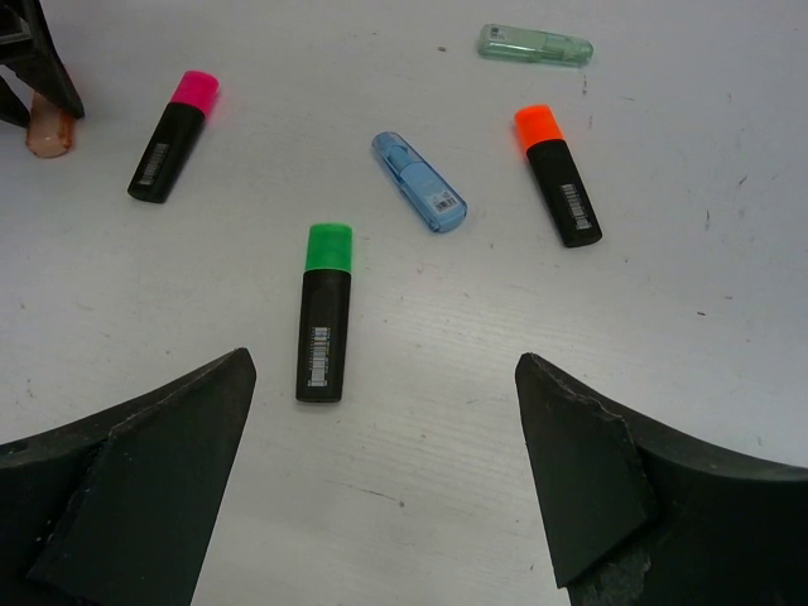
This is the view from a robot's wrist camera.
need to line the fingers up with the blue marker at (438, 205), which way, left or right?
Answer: right
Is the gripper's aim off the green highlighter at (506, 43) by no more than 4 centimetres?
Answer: no
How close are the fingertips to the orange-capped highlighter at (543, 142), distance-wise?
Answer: 23.2 centimetres
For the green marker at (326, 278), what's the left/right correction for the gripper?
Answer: 3.8 centimetres to the left
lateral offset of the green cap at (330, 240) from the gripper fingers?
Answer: 3.8 centimetres to the left
